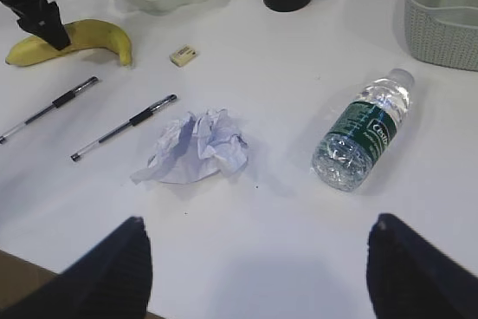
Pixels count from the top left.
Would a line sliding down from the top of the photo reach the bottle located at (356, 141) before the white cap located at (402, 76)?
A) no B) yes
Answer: A
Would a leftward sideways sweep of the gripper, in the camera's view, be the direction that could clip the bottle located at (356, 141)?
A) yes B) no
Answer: B
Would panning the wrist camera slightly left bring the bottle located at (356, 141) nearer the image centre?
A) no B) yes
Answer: A
